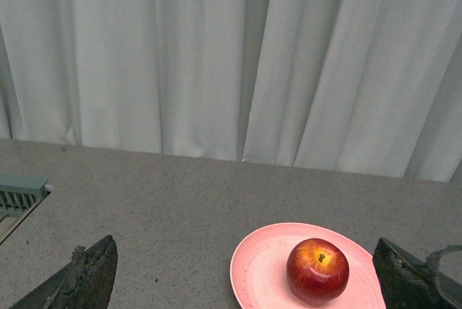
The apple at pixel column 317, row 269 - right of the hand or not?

Yep.

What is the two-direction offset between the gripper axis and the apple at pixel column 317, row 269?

Right by 4.7 inches, down by 8.3 inches.

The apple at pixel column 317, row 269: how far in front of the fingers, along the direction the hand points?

8.0 inches.

